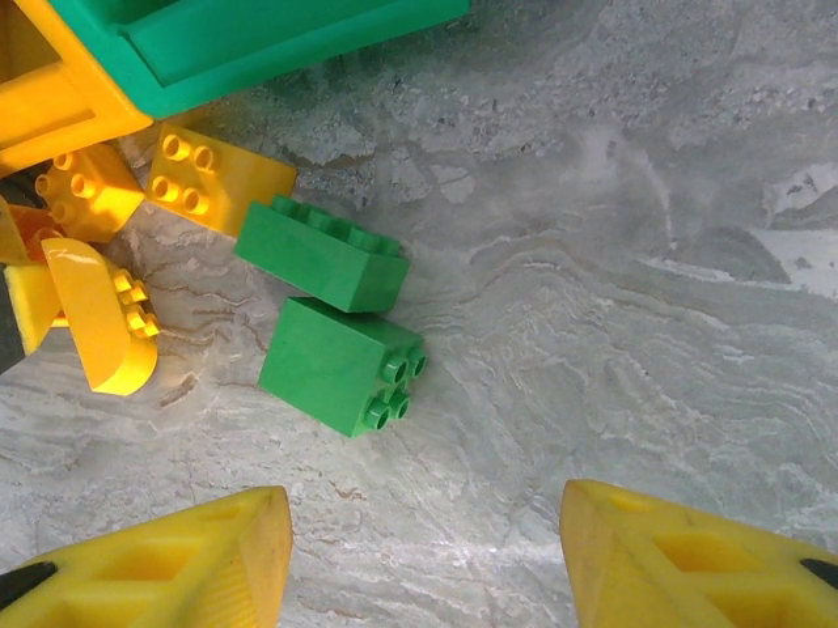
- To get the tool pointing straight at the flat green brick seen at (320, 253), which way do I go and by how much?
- left 3.2 cm; up 2.2 cm
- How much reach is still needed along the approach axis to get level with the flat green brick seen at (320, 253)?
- 8.1 cm
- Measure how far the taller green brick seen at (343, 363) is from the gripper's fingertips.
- 7.0 cm
